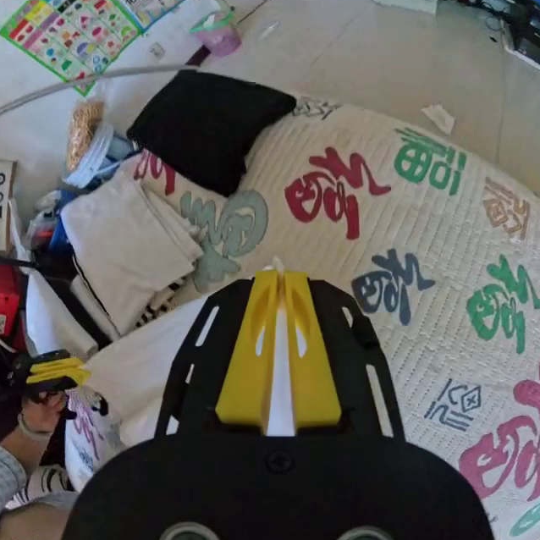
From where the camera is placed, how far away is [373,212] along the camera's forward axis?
0.258m

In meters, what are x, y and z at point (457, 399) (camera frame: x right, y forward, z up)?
(0.208, 0.188, -0.144)

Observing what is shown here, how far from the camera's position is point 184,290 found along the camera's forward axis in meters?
0.340

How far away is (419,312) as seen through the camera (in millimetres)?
223

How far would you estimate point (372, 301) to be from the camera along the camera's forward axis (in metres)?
0.243

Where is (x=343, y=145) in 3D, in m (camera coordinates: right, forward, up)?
(0.095, 0.283, 0.167)

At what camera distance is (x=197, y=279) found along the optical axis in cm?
33.4

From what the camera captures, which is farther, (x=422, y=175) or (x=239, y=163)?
(x=239, y=163)

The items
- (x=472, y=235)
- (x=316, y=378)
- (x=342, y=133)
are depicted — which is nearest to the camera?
(x=316, y=378)

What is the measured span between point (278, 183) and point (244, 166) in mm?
65

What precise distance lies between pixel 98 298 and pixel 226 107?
35.7 cm

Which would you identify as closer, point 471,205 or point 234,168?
point 471,205

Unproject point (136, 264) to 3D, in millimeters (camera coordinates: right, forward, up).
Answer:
(-191, 312, 9)

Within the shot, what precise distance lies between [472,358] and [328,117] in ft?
1.195

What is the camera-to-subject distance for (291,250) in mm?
287

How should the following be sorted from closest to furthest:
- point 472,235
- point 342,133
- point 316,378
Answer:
point 316,378
point 472,235
point 342,133

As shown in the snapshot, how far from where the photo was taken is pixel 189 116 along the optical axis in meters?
0.331

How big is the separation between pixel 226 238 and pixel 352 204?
0.568 ft

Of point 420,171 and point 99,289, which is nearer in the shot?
point 420,171

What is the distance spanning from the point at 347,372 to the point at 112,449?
0.626m

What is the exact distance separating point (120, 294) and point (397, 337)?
37.2cm

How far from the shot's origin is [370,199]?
0.859 feet

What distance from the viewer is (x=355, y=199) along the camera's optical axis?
268 mm
